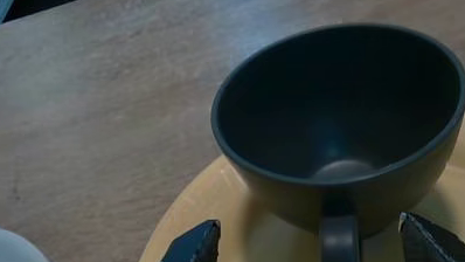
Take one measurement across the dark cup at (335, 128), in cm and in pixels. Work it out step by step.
Physical size ≈ 9.7 cm
Edges: (255, 191), (442, 45)
Apparent size = √((442 - 255)² + (191 - 45)²) = 237 px
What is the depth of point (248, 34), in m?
0.401
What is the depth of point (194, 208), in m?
0.238
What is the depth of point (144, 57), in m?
0.409
